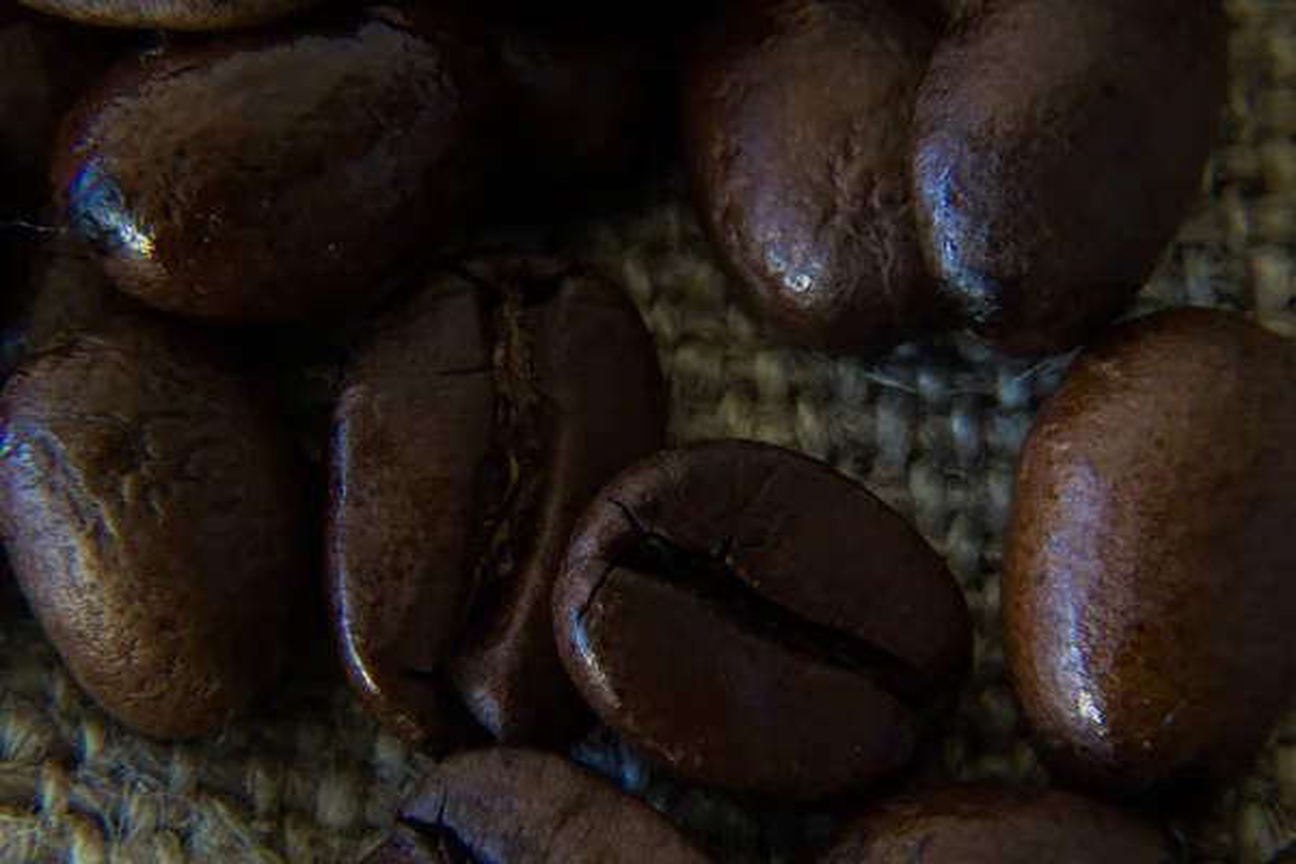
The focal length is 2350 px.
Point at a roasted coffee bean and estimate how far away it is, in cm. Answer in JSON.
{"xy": [480, 487], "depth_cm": 5.5}
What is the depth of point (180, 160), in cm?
5.4
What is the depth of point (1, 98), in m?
0.058
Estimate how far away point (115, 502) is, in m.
0.054
